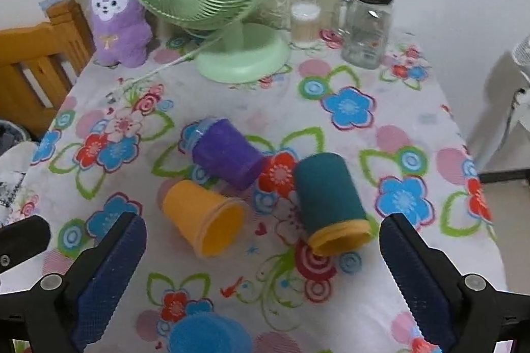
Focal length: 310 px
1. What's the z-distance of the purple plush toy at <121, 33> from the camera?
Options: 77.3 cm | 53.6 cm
53.6 cm
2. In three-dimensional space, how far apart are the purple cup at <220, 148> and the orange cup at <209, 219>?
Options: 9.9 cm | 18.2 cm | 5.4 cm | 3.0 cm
9.9 cm
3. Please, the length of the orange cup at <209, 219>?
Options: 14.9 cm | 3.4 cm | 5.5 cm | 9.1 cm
9.1 cm
